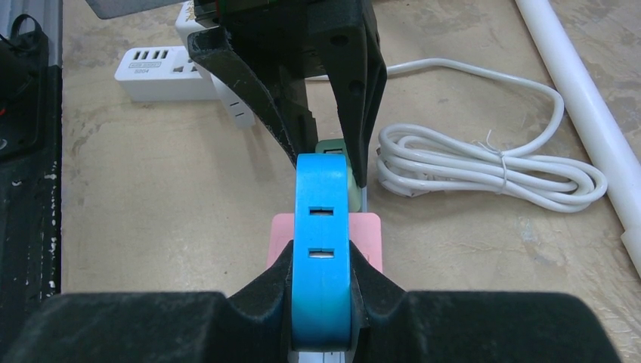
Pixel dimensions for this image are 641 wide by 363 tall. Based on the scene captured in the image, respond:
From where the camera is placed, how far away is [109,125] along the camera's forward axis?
0.34 m

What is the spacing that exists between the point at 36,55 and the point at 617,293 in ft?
2.01

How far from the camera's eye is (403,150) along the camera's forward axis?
9.38 inches

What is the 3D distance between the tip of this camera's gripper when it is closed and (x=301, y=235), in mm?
53

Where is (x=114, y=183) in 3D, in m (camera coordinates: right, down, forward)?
(-0.198, -0.003, 0.304)

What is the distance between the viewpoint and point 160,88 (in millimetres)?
334

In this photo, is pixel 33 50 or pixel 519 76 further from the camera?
pixel 33 50

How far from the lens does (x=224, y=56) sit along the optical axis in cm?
14.3

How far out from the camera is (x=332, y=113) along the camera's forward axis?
32.2 cm

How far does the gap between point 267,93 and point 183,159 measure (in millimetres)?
179

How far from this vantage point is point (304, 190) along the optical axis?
0.339 ft

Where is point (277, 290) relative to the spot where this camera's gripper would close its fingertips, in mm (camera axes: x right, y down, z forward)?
(-10, 0, -65)

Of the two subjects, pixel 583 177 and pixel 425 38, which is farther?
pixel 425 38

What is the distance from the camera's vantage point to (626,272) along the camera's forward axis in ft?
0.75

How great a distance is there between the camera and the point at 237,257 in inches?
10.23

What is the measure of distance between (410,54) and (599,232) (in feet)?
0.78

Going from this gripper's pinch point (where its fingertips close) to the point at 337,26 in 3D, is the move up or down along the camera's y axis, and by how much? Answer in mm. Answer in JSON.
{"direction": "up", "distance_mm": 88}

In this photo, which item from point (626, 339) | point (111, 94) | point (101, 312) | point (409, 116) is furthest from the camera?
point (111, 94)

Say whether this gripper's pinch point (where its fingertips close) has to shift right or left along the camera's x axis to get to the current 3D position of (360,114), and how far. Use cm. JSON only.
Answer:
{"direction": "right", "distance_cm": 2.0}

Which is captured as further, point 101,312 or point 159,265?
point 159,265

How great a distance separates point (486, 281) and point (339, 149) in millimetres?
143

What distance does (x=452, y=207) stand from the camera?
0.868 feet

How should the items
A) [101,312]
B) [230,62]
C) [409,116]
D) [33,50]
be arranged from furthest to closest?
[33,50]
[409,116]
[230,62]
[101,312]

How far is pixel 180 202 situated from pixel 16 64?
25.3 cm

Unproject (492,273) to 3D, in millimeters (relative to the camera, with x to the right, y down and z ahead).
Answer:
(121, 64, 238)

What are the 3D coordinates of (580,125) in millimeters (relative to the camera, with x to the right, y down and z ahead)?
(214, -51, 274)

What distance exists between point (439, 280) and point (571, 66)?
0.755 feet
